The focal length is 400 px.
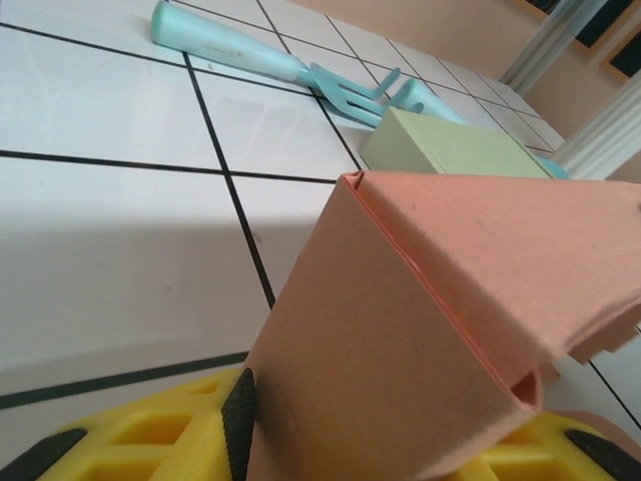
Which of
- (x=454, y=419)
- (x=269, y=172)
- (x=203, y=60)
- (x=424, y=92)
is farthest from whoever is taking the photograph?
(x=424, y=92)

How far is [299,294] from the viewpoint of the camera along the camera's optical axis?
79 mm

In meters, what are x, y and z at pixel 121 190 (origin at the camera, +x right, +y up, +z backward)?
(-0.085, 0.022, -0.169)

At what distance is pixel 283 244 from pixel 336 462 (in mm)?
130

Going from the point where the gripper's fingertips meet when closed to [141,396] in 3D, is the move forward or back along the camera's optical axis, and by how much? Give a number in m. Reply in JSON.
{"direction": "forward", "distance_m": 0.028}

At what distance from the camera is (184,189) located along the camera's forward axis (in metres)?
0.186

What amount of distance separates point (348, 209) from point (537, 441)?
0.047 meters

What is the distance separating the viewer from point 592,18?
2.099 ft

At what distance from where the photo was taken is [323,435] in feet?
0.238

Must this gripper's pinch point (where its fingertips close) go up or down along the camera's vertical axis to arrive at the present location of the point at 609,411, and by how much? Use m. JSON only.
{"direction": "down", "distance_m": 0.061}

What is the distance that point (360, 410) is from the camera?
0.211 ft

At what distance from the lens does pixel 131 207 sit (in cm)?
16.6

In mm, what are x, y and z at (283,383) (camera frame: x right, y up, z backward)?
(-7, -29, -83)

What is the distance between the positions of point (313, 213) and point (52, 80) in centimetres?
14.6

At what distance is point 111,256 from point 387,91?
32.7 centimetres

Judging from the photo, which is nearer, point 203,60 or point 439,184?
point 439,184

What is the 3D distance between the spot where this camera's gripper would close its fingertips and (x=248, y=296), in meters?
0.078

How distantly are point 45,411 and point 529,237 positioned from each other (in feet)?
0.423

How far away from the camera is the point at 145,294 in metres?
0.144

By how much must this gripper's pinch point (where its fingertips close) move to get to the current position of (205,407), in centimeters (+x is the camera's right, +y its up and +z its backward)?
(-2.2, 0.5, 2.3)

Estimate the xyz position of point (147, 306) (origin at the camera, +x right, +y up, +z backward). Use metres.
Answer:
(-0.061, -0.023, -0.142)

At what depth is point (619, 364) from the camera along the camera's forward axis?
10.20 inches

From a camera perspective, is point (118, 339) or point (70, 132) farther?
point (70, 132)

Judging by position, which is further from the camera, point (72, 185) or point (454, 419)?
point (72, 185)

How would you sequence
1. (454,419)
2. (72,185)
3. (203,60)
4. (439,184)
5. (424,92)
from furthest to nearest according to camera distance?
1. (424,92)
2. (203,60)
3. (72,185)
4. (439,184)
5. (454,419)

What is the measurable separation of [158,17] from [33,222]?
0.168m

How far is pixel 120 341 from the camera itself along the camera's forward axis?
13.0 centimetres
